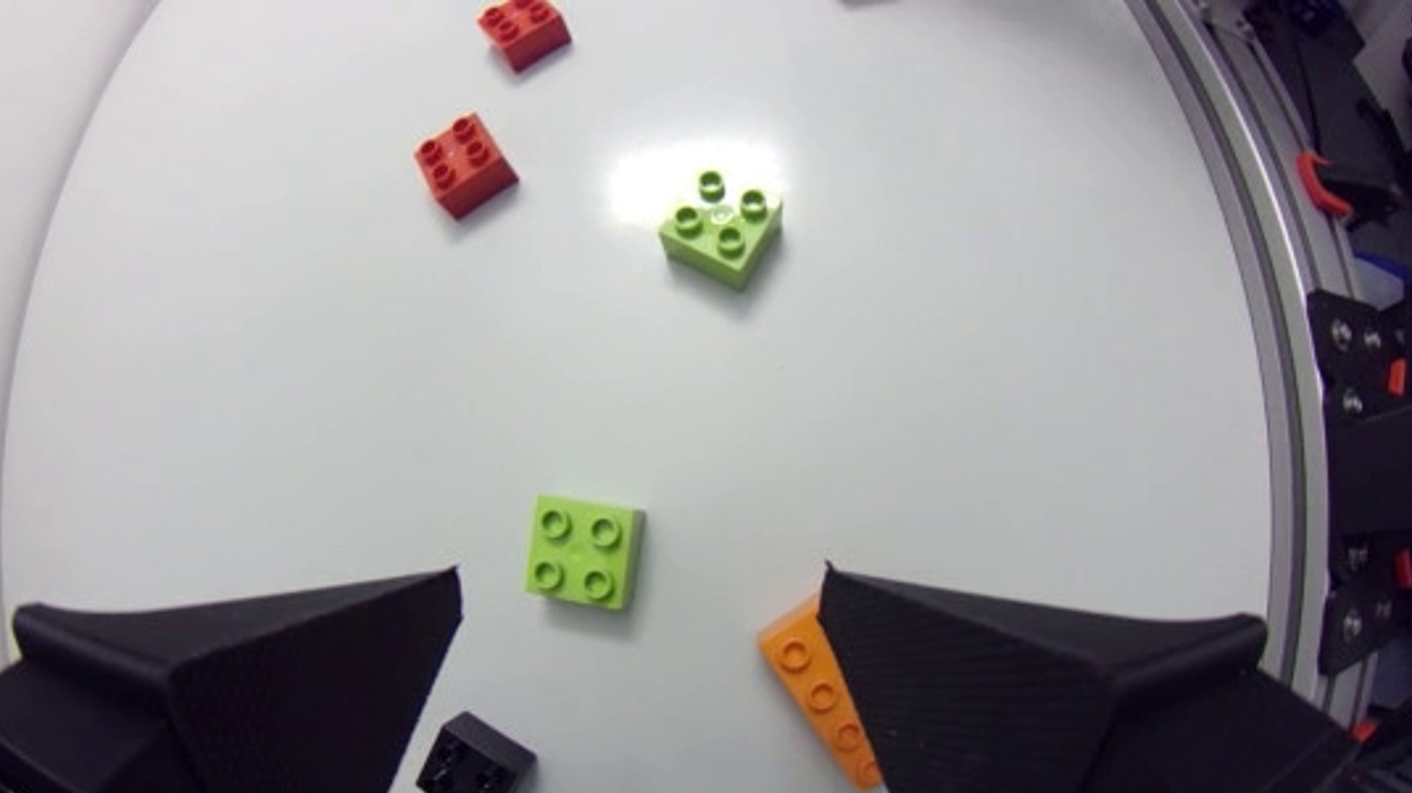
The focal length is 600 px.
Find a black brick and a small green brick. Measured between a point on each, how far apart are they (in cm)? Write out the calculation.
Black brick: pixel (470, 773), depth ≈ 17.5 cm
Small green brick: pixel (586, 551), depth ≈ 17.9 cm
Difference in the image plane ≈ 9.1 cm
Depth difference = 17.9 - 17.5 = 0.4 cm
Total distance = √(difference in the image plane² + depth difference²) = √(9.1² + 0.4²) = 9.1 cm
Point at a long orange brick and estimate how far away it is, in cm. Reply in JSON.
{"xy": [823, 691], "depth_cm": 15.9}
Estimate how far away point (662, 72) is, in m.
0.222
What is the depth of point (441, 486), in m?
0.212
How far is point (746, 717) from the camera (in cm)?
18.0
